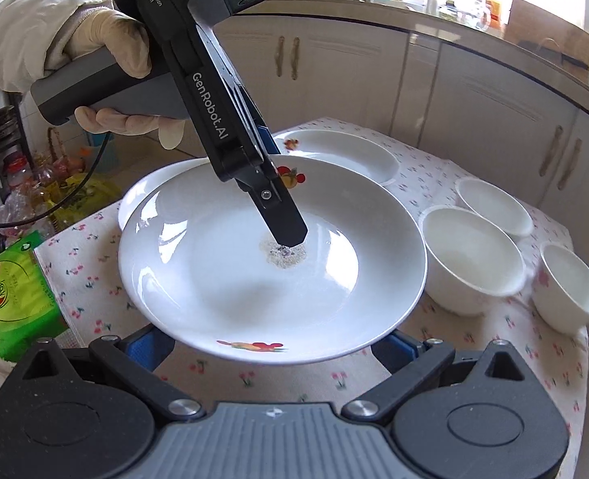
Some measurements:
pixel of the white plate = <243, 287>
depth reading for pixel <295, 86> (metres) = 0.869
